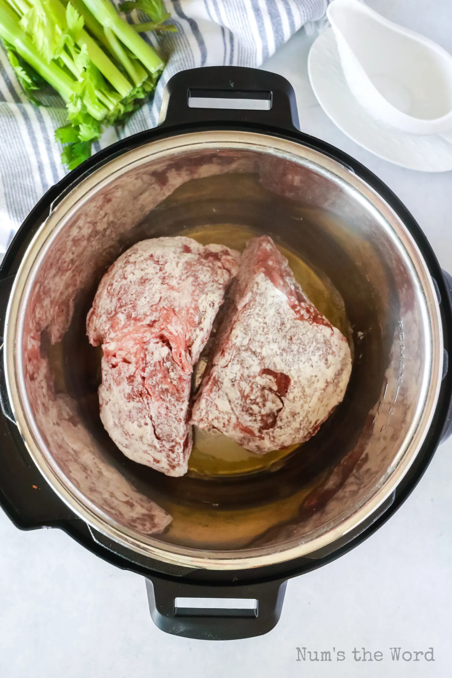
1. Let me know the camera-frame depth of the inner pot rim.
0.368 m.
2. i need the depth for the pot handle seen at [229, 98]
0.371 m.
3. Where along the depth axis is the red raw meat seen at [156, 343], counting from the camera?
0.396 m.
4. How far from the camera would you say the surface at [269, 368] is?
0.406 m.
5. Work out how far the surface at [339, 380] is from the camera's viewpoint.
0.418 m.
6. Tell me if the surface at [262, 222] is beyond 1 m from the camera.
No.
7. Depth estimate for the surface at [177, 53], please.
0.451 m.
